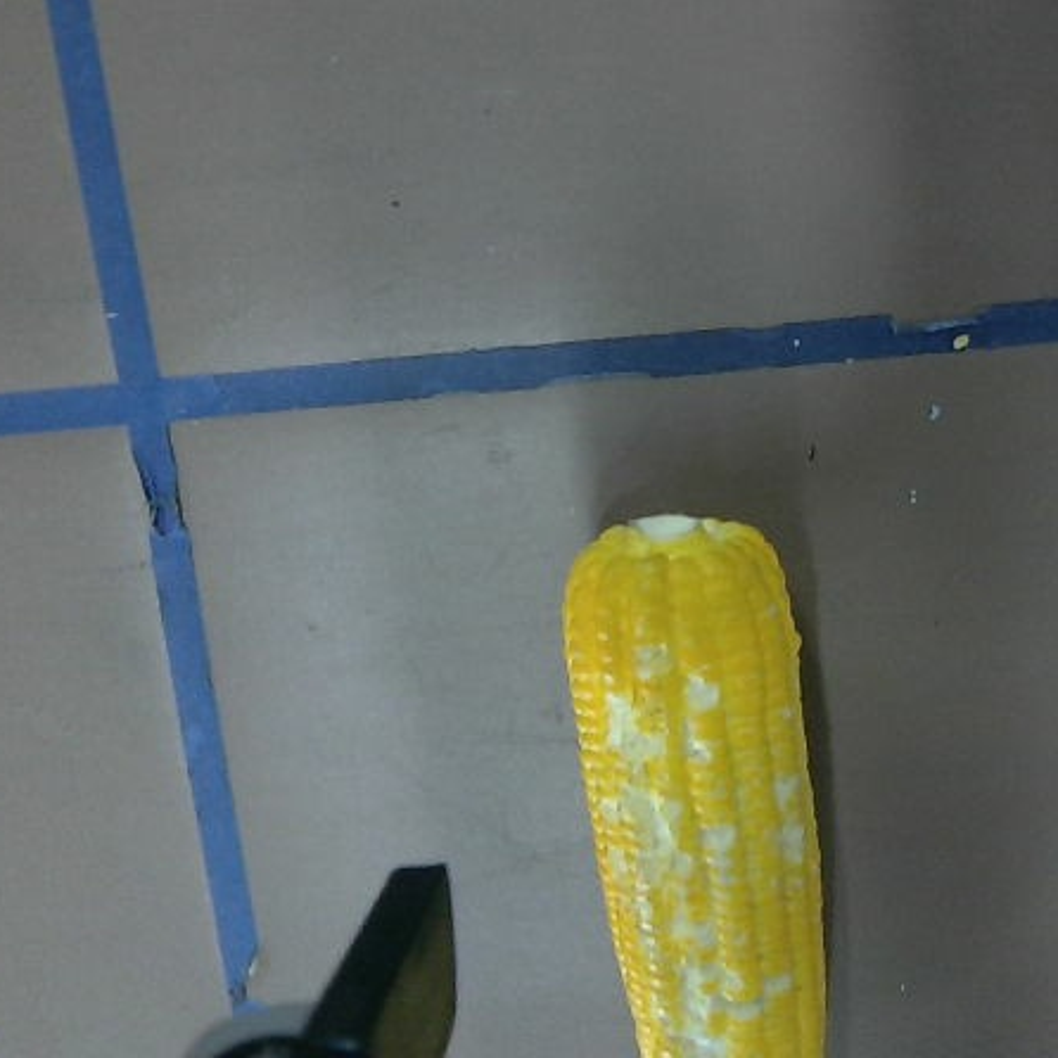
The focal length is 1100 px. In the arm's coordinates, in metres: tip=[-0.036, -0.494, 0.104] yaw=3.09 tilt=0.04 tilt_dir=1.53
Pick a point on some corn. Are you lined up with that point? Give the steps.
Corn: pixel (679, 620)
Going straight down, the gripper lands at: (757, 727)
Error right in the picture: about -0.015 m
Error up in the picture: about 0.023 m
Picture right, in the arm's axes = (cos(yaw), sin(yaw)) = (cos(3.09), sin(3.09)) = (-0.999, 0.052)
Picture up, in the arm's axes = (-sin(yaw), cos(yaw)) = (-0.052, -0.999)
Move = error right * picture right + error up * picture up = -0.015 * (-0.999, 0.052) + 0.023 * (-0.052, -0.999) = (0.014, -0.024) m
Target = tip + move = (-0.036, -0.494) + (0.014, -0.024) = (-0.022, -0.518) m
Distance to move = sqrt(0.014^2 + (-0.024)^2) = 0.028 m
Lined up (within 0.02 m)? 0.028 >= 0.02, so no
